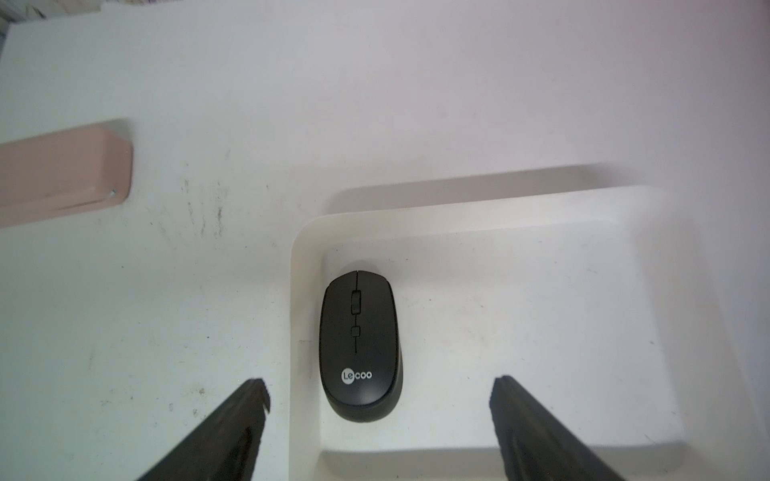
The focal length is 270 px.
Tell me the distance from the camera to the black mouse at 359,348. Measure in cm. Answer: About 18.5 cm
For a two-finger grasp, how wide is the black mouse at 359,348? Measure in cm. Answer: About 5.6 cm
